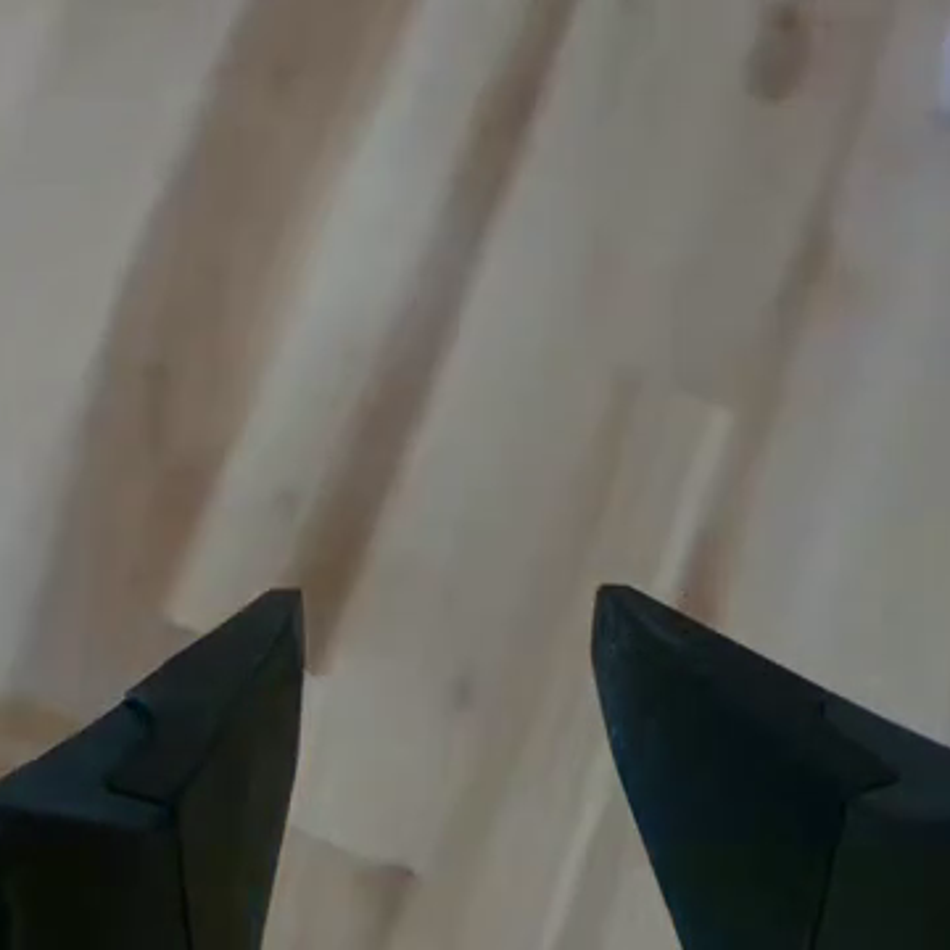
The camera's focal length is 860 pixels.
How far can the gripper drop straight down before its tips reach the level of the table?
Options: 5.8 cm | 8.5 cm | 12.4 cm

12.4 cm

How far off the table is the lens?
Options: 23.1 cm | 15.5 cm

23.1 cm

